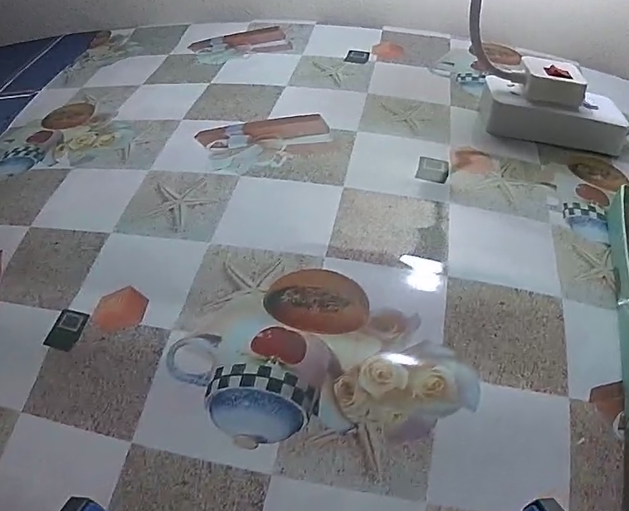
Question: How far from the surface at (336, 270) is the white power strip located at (553, 119) (inches)? Leave out the unit.
Answer: 8

Question: Tell me how far into the scene the white power strip located at (553, 119) sits, measured from the camera. Report lengths in inches. Leave out the unit.
Answer: 14

Question: Is it more than 8 inches from the camera to the surface at (119, 165)? Write 1 for yes and 0 for no.
Answer: 1

Question: Depth estimate for the surface at (178, 420), please. Report lengths in inches. Leave out the unit.
Answer: 9

Question: Could you check which is nearer to the camera, the surface at (336, 270) or the surface at (341, 176)?
Answer: surface at (336, 270)

Question: From this vantage point, how far off is the surface at (315, 55) (inches)? Leave out the unit.
Answer: 18

